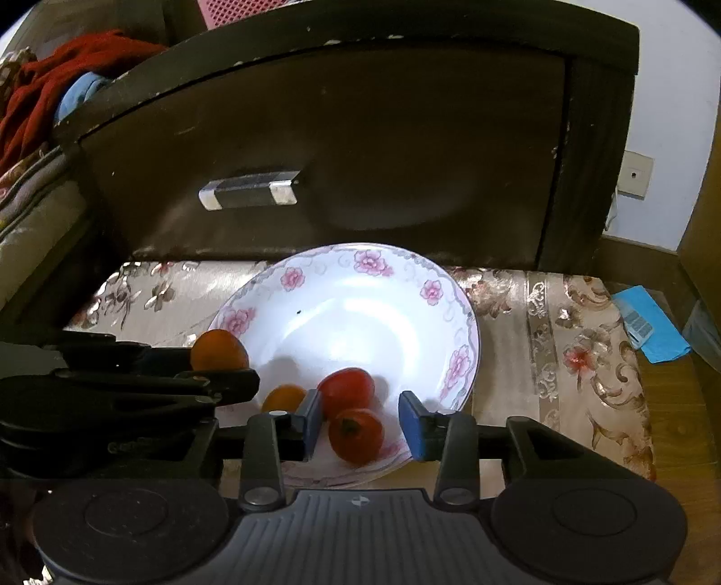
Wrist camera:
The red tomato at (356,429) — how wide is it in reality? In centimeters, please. 2.6 cm
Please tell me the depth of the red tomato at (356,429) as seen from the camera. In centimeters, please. 15.1 cm
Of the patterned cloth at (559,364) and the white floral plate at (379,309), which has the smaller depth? The patterned cloth
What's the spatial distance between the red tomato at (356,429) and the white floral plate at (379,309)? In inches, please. 4.3 in
